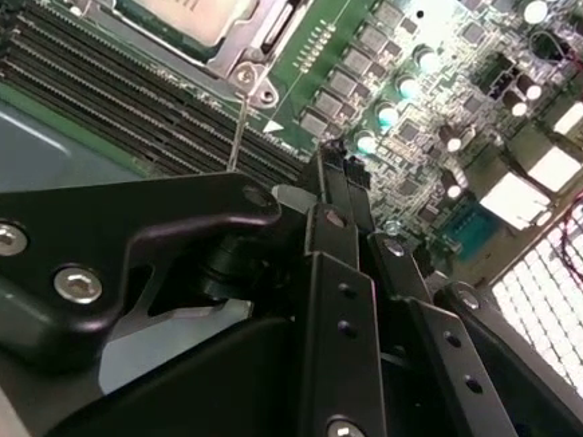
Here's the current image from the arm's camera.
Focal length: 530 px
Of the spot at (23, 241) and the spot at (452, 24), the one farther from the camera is the spot at (452, 24).
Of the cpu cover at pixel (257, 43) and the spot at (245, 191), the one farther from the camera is the cpu cover at pixel (257, 43).
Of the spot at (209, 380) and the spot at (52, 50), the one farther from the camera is the spot at (52, 50).
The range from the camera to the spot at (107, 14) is 20.3 cm.
